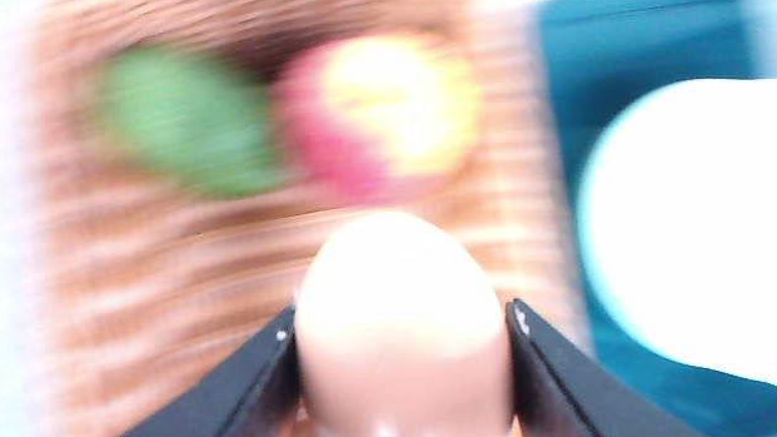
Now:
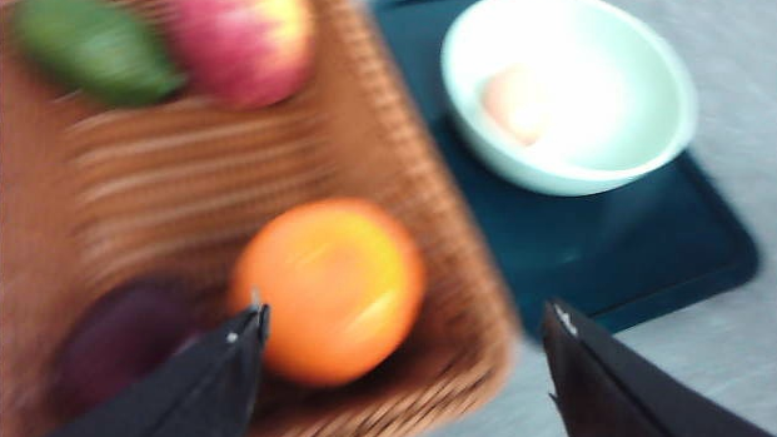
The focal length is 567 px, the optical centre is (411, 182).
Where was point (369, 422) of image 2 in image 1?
out of view
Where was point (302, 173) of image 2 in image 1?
hidden
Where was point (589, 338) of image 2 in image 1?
on the gripper
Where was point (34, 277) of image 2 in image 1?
out of view
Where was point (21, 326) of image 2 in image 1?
out of view
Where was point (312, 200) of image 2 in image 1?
hidden
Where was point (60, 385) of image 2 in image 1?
out of view
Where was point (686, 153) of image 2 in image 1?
out of view
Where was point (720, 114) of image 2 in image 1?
out of view
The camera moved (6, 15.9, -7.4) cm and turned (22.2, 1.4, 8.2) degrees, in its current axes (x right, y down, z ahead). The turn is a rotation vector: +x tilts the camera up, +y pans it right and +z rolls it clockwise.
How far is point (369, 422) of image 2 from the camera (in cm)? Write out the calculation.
Match in image 1: out of view, so can't triangulate
Depth ≈ 20.7 cm
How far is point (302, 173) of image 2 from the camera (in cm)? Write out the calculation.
Match in image 1: hidden, so can't triangulate
Depth ≈ 32.0 cm
